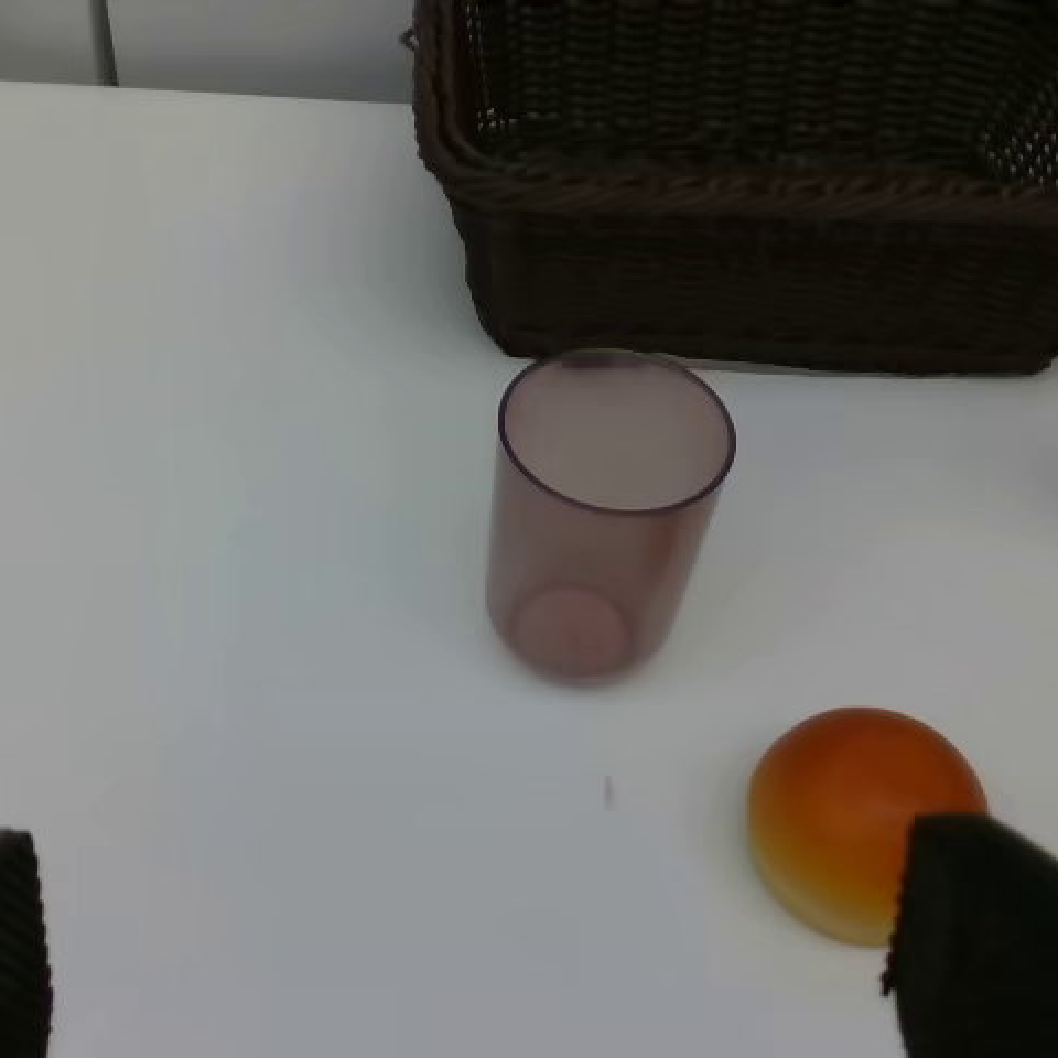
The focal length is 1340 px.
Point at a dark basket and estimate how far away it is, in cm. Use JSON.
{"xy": [774, 199], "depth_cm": 46.3}
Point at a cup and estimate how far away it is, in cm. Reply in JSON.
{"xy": [609, 514], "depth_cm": 37.8}
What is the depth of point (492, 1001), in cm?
38.7
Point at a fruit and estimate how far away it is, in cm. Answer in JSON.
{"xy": [862, 818], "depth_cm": 38.2}
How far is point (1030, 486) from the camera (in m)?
0.529
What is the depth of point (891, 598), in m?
0.490
